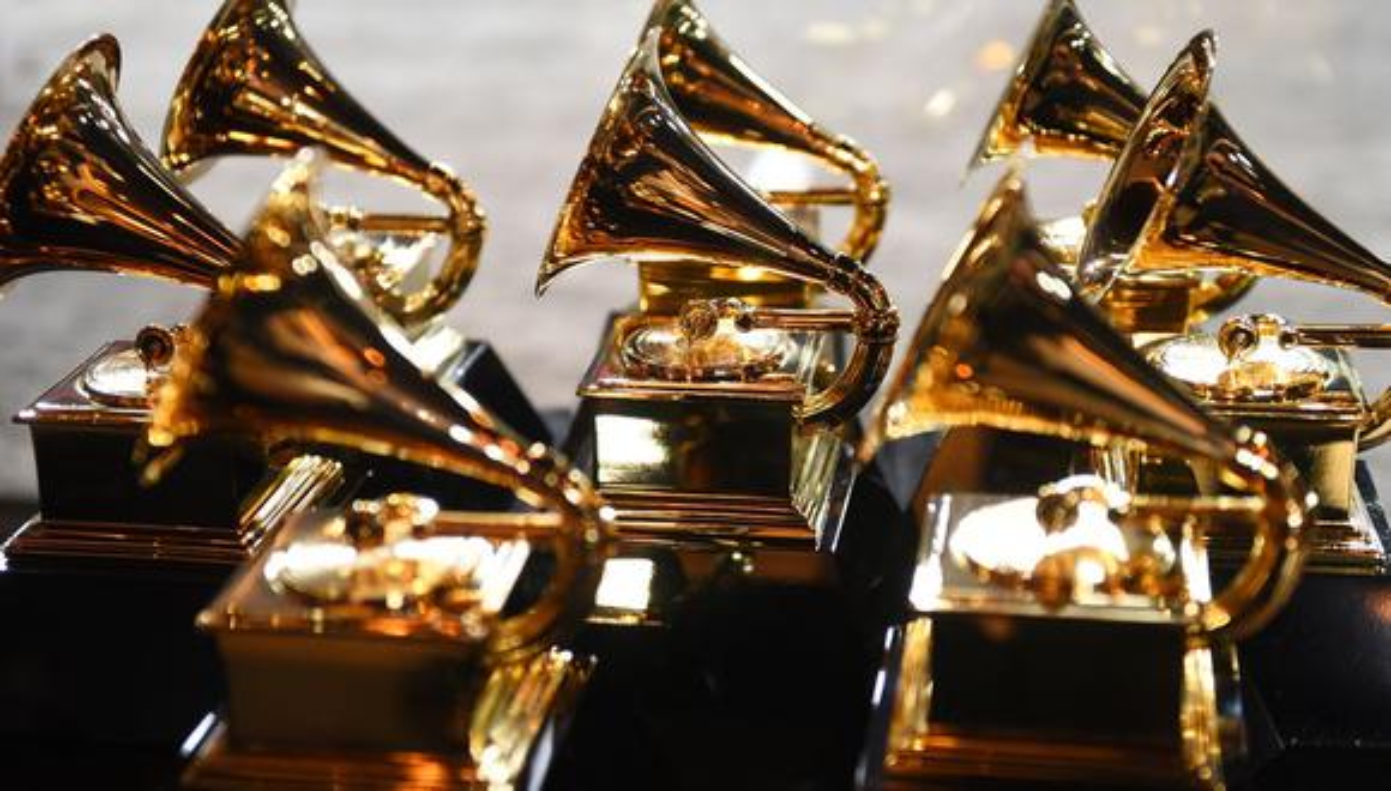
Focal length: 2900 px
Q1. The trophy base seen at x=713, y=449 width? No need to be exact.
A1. My estimate is 11 cm.

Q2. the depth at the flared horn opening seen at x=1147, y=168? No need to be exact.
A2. 119 cm.

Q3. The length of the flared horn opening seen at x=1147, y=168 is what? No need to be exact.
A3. 12 cm or so.

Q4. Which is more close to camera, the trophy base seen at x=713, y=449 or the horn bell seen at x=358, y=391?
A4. The horn bell is nearer the lens.

